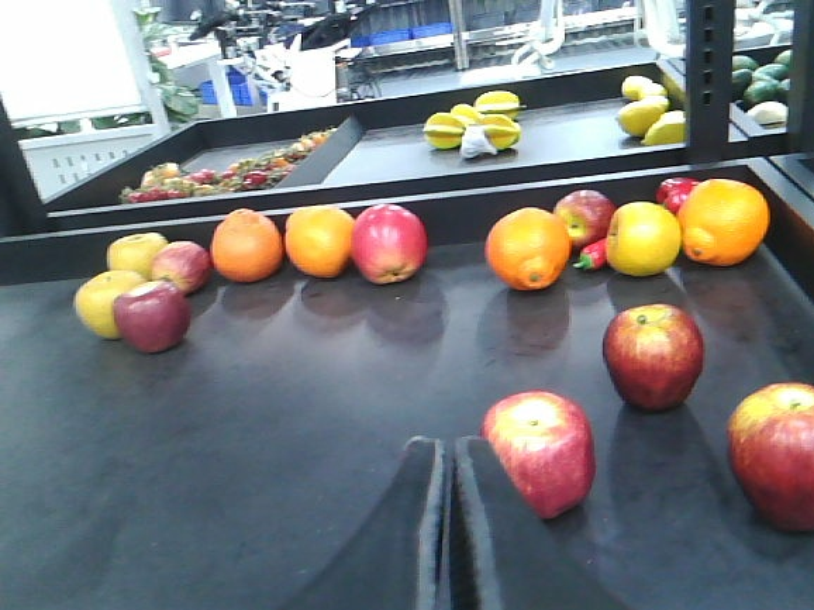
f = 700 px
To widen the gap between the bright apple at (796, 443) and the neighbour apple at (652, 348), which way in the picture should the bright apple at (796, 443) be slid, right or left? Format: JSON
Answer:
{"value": "right"}
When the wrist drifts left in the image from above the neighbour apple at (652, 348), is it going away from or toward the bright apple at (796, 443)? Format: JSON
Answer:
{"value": "away from"}
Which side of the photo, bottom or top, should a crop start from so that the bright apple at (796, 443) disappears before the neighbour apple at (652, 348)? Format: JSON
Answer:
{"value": "bottom"}
